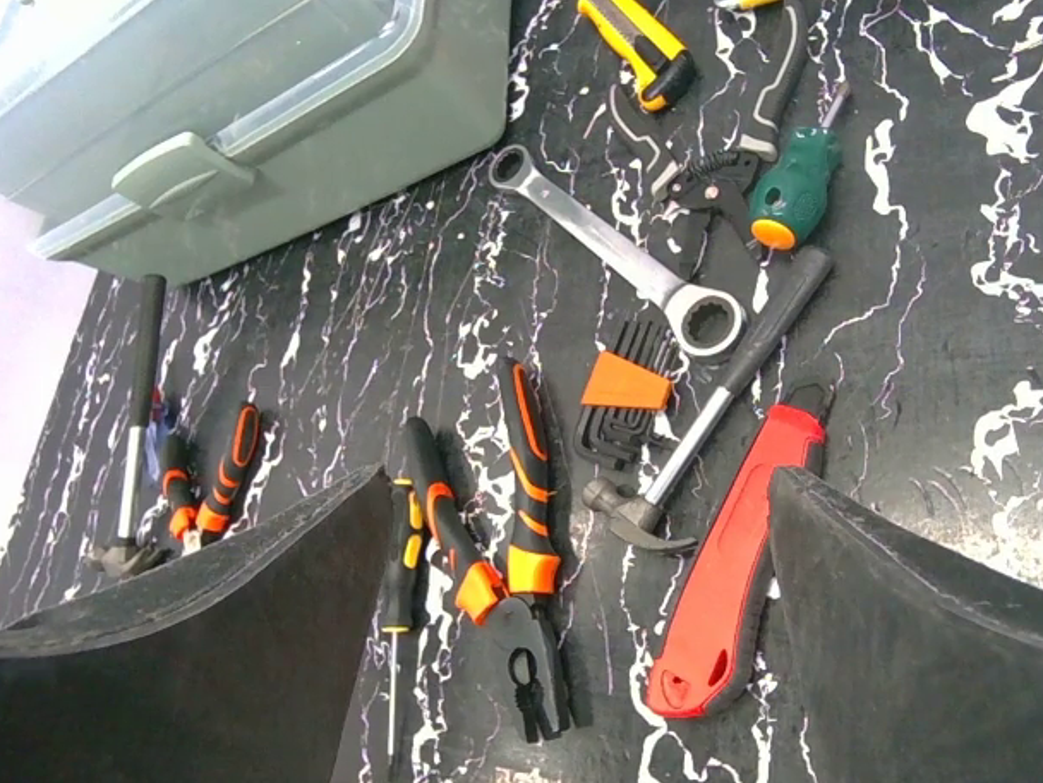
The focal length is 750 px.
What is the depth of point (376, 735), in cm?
40.8
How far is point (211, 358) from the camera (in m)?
0.63
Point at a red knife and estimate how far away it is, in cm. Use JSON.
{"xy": [733, 558], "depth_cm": 31.6}
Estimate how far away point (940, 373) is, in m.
0.31
